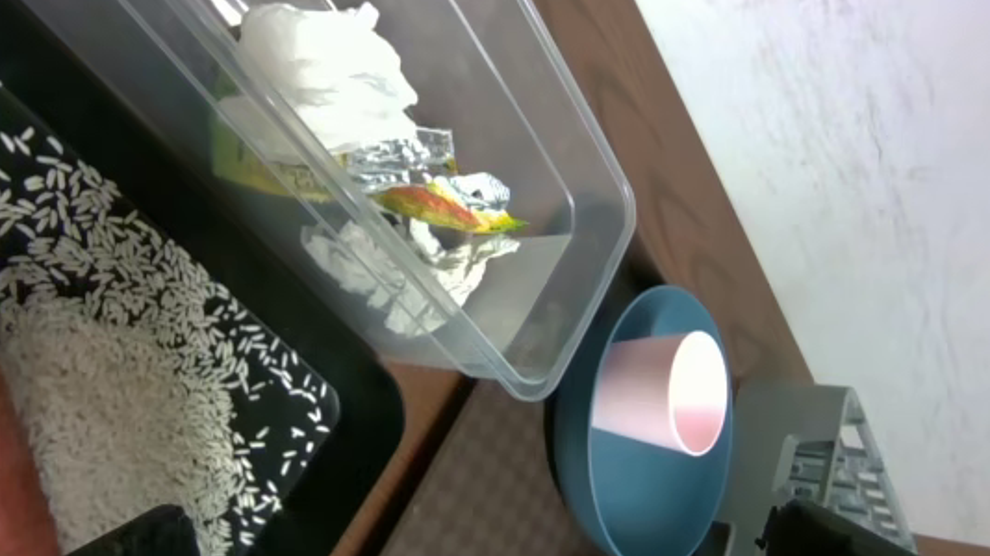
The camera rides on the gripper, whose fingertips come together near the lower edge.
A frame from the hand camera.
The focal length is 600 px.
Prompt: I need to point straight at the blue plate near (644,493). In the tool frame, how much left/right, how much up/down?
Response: 13.0 cm to the right, 25.5 cm down

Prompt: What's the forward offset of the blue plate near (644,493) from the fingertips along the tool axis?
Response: ~29.2 cm

